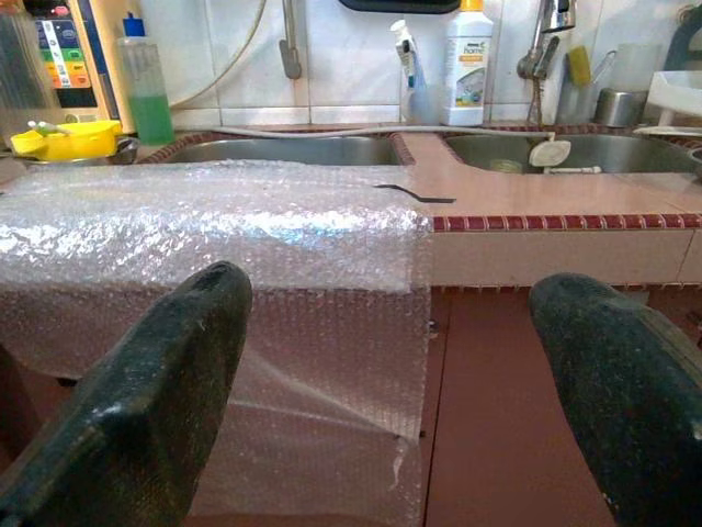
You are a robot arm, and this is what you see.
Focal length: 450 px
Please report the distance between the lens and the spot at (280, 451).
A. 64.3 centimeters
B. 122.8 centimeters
A
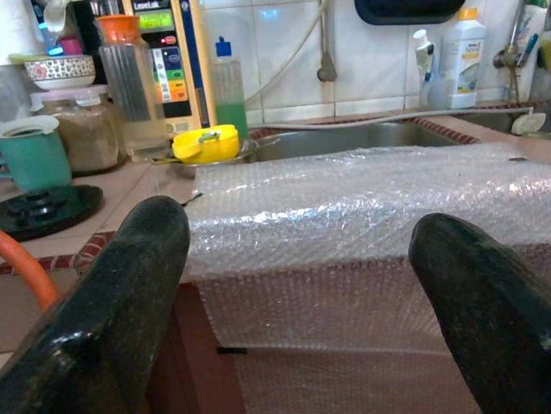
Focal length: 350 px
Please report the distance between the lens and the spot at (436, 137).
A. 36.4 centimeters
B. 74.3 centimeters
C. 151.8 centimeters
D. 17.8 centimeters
B
